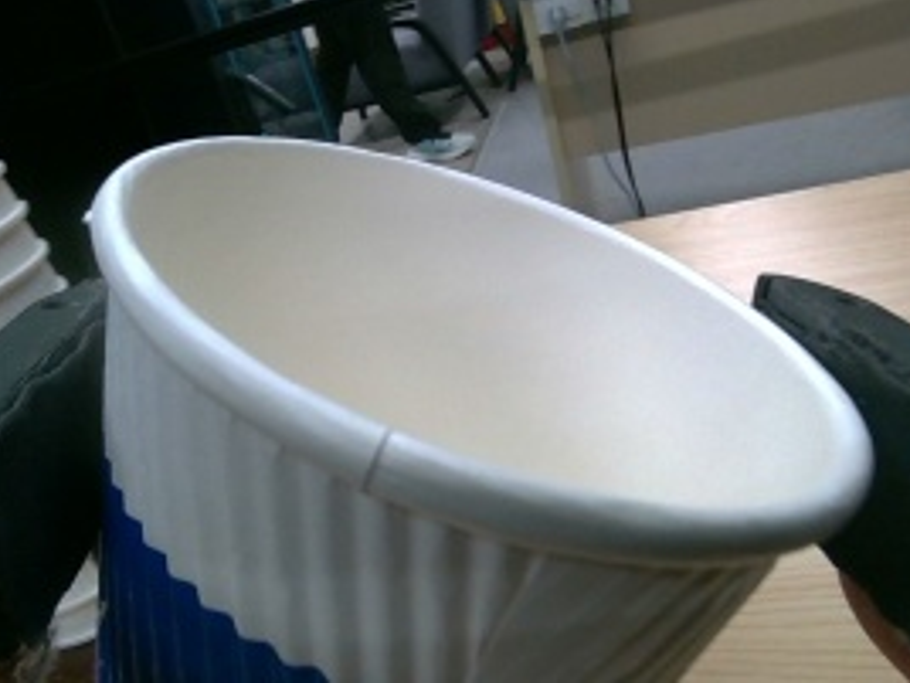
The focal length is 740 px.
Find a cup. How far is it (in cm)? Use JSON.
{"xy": [473, 470], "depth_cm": 4.9}
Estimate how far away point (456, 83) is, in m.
3.32
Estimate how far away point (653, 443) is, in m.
0.10
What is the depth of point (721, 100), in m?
1.41
